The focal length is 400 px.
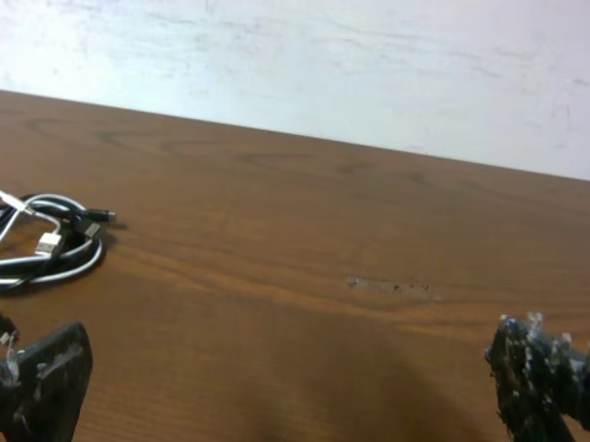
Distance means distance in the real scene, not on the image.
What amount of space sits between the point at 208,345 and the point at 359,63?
421mm

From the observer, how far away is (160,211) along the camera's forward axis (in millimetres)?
401

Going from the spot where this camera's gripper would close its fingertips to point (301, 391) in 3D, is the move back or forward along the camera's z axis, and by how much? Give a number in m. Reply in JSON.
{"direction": "forward", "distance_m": 0.161}

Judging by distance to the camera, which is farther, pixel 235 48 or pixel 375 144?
pixel 375 144

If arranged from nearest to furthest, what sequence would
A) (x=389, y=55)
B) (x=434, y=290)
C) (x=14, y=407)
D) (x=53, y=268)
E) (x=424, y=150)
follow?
(x=14, y=407) → (x=53, y=268) → (x=434, y=290) → (x=389, y=55) → (x=424, y=150)

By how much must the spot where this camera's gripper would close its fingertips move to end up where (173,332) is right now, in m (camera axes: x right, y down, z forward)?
(-0.083, 0.045, 0.187)

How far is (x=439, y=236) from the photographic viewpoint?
16.44 inches

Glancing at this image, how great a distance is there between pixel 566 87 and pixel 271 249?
1.480 ft

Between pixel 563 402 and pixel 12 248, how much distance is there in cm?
39.0

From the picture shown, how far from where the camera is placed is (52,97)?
2.034 ft

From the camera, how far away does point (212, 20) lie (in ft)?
1.721

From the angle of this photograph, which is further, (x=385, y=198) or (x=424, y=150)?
(x=424, y=150)

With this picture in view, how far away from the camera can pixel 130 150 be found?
0.503 m

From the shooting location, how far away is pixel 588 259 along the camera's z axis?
16.29 inches

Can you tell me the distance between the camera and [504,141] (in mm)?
571

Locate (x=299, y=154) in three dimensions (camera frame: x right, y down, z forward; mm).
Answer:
(6, -91, 545)

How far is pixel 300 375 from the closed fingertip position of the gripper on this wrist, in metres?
0.184

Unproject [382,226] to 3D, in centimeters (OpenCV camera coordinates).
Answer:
(9.2, 0.6, 42.2)

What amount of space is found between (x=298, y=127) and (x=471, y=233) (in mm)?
289

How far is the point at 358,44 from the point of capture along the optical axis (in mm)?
522

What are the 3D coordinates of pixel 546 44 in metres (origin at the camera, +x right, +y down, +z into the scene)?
(0.313, -0.220, 0.501)

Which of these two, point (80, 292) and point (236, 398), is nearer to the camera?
point (236, 398)

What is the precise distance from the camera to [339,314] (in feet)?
1.027

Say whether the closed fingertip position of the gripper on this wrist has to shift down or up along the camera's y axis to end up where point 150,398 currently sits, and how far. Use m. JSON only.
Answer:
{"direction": "down", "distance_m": 0.074}

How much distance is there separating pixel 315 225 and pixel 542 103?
1.221 feet

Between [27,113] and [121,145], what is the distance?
0.589 ft

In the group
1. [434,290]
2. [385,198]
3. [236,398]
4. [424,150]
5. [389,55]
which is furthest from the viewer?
[424,150]
